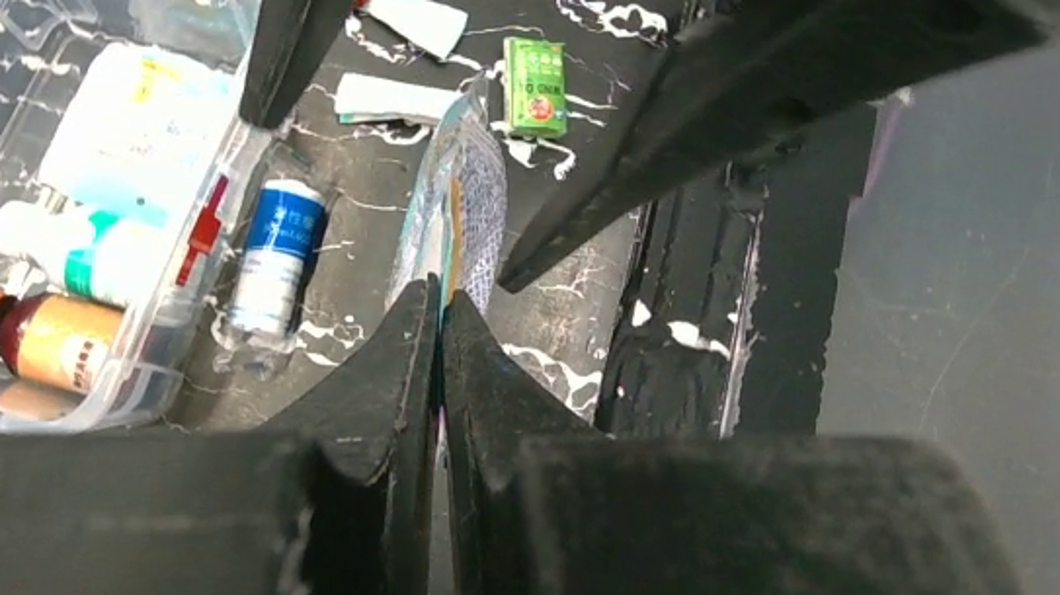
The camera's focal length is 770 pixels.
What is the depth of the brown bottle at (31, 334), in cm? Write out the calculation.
Actual size ≈ 3.8 cm
Edges: (20, 374), (42, 295)
Size in the image = √((42 - 20)² + (374 - 295)²) = 82 px
Depth = focal length · actual size / size in the image = 770 · 3.8 / 82 = 35.7 cm
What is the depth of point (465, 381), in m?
0.096
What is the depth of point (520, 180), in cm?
45.4
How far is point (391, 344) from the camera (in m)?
0.110
